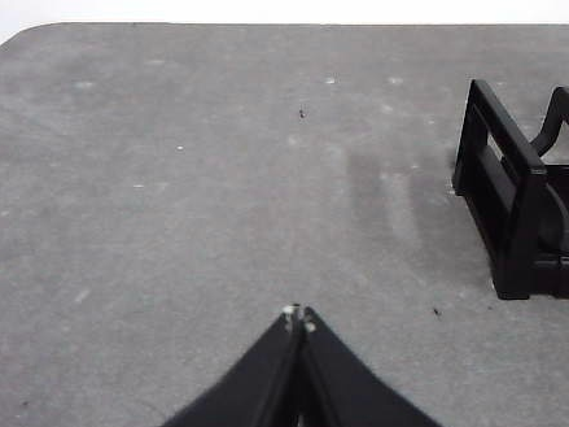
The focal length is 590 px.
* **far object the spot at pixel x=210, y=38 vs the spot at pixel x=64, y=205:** spot at pixel x=210, y=38
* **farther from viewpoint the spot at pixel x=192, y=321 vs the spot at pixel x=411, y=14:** spot at pixel x=411, y=14
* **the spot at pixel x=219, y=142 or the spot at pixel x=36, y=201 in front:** spot at pixel x=36, y=201
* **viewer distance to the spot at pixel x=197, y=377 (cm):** 26.9
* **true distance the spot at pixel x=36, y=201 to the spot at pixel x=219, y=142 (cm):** 14.2
